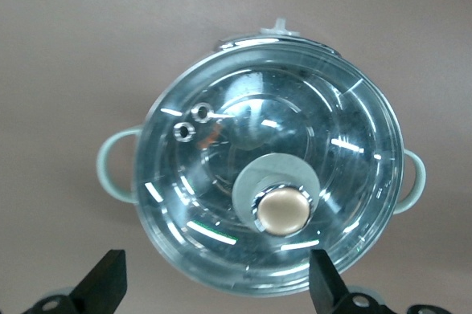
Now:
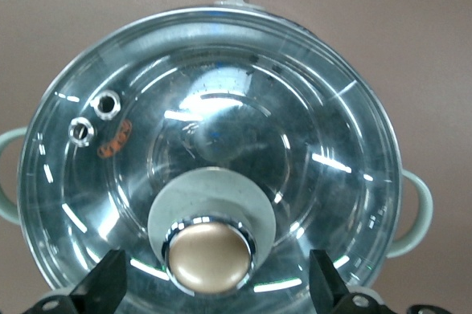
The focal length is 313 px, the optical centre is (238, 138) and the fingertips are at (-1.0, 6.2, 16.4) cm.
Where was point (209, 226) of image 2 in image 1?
[284, 190]
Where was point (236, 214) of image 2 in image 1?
[296, 182]
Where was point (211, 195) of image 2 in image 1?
[277, 171]
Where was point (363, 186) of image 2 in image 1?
[373, 163]
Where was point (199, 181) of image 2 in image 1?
[268, 162]
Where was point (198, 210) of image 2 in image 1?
[270, 181]
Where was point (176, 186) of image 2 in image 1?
[253, 166]
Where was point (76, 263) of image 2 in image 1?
[171, 235]
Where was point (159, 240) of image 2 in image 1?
[243, 203]
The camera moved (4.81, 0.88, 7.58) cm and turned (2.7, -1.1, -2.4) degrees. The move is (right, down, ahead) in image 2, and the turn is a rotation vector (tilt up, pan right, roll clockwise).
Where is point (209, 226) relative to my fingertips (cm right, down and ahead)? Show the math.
Same point in image 1: (284, 190)
Lens distortion: small
Without the rotation = (284, 190) rotated by (-2.7, 1.1, 2.4) degrees = (288, 208)
Parallax in x = 288 - 209 = 79 px
Pixels from centre = 288 - 238 = 50 px
Depth = (focal length * move right - pixels from centre * move ahead) / parallax = (313 * 4.81 - 50 * 7.58) / 79 = (1505.53 - 379) / 79 = 1126.53 / 79 = 14.3 cm
Right of the camera = (x - centre x) * depth / focal length = (209 - 238) * 14.3 / 313 = -1.3 cm
Down from the camera = (y - centre y) * depth / focal length = (226 - 138) * 14.3 / 313 = 4.0 cm
Offset = (right, down, depth) - fingertips = (-1.3, 4.0, 14.3) - (-1.0, 6.2, 16.4) = (-0.3, -2.2, -2.1) cm
Between the fingers? no
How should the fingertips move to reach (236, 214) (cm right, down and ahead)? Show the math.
Same point in image 1: (296, 182)
Lens distortion: small
Without the rotation = (296, 182) rotated by (-2.7, 1.1, 2.4) degrees = (300, 200)
Parallax in x = 300 - 236 = 64 px
Pixels from centre = 300 - 238 = 62 px
Depth = (focal length * move right - pixels from centre * move ahead) / parallax = (313 * 4.81 - 62 * 7.58) / 64 = (1505.53 - 469.96) / 64 = 1035.57 / 64 = 16.2 cm
Right of the camera = (x - centre x) * depth / focal length = (236 - 238) * 16.2 / 313 = -0.1 cm
Down from the camera = (y - centre y) * depth / focal length = (214 - 138) * 16.2 / 313 = 3.9 cm
Offset = (right, down, depth) - fingertips = (-0.1, 3.9, 16.2) - (-1.0, 6.2, 16.4) = (0.9, -2.3, -0.2) cm
Between the fingers? no
